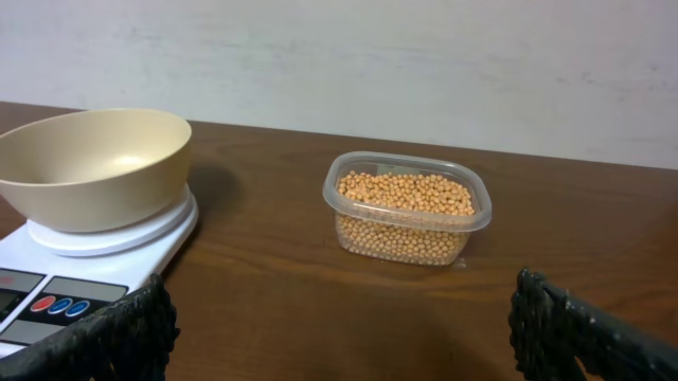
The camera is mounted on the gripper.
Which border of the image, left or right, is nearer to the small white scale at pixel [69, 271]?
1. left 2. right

1.

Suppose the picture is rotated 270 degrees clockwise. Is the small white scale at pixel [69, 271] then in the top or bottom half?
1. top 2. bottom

2.

